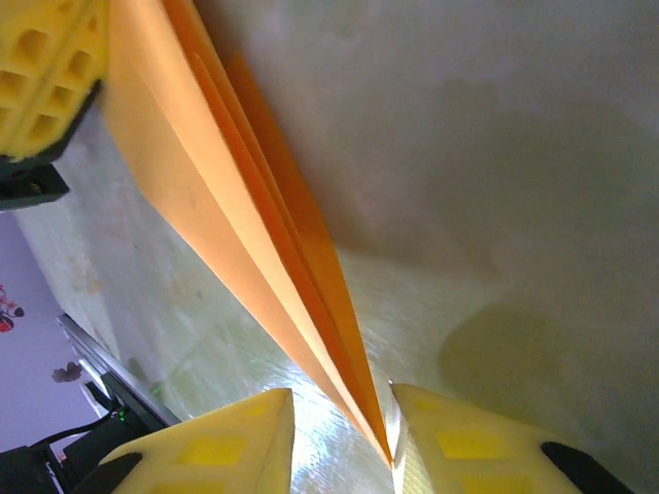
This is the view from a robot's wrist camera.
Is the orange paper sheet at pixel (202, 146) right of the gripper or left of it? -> left
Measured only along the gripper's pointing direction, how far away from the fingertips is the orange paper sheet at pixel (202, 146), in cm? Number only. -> 3.2
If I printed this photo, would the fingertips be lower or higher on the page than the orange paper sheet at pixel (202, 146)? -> lower
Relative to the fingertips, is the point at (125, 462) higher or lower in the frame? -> lower
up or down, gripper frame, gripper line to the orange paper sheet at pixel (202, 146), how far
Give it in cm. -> 5.3 up
